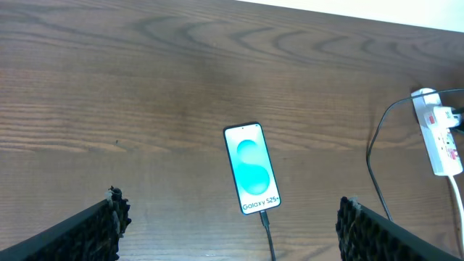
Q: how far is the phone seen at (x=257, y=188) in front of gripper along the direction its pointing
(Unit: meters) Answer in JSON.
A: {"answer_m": 0.260}
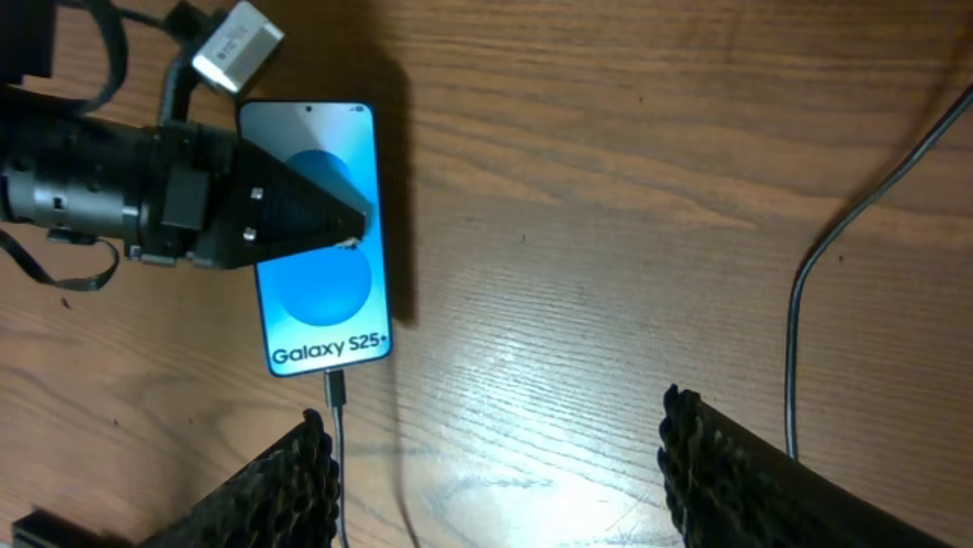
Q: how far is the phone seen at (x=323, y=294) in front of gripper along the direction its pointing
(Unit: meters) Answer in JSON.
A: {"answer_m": 0.186}
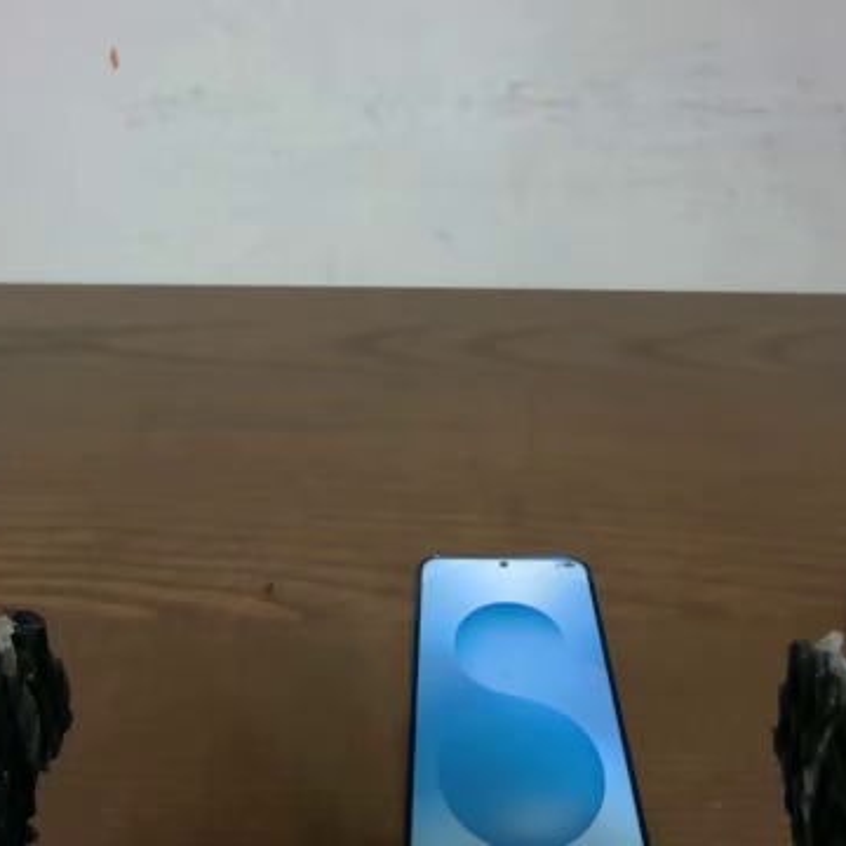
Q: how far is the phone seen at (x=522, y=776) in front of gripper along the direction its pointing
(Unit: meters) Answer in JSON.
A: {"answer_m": 0.103}
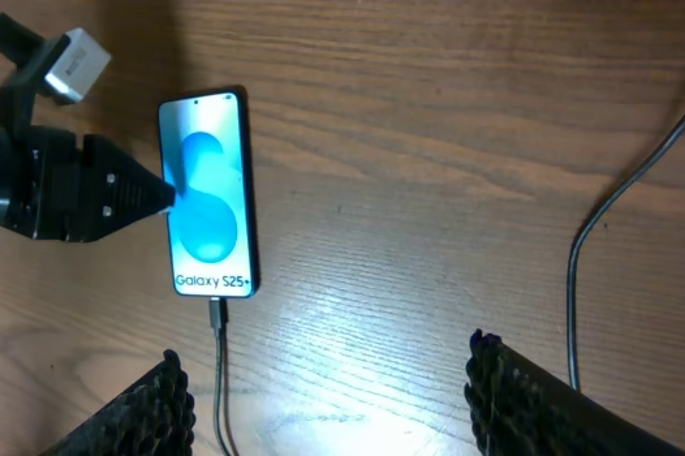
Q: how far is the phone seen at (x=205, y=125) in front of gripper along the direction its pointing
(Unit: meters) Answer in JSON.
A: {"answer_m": 0.250}
